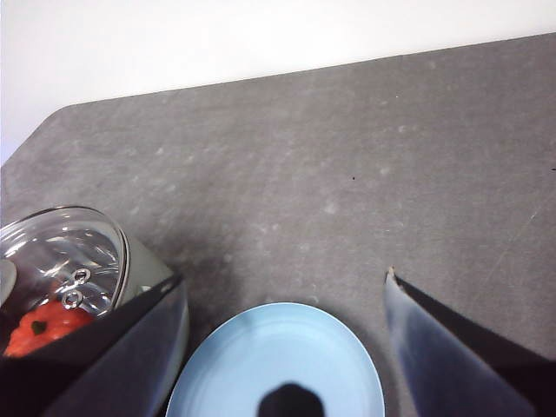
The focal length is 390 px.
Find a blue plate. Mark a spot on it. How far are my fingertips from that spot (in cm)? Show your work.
Where the fingertips would meet: at (284, 283), depth ≈ 13.4 cm
Blue plate: at (271, 347), depth ≈ 39.9 cm
Ahead = object depth - fingertip depth = 39.9 - 13.4 = 26.5 cm
Right of the fingertips ≈ -1.4 cm
Down from the fingertips ≈ 11.6 cm
Total distance = √(ahead² + right² + down²) = √(26.5² + (-1.4)² + 11.6²) = 29.0 cm
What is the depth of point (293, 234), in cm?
48.7
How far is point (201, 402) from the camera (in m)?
0.382
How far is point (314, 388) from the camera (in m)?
0.361
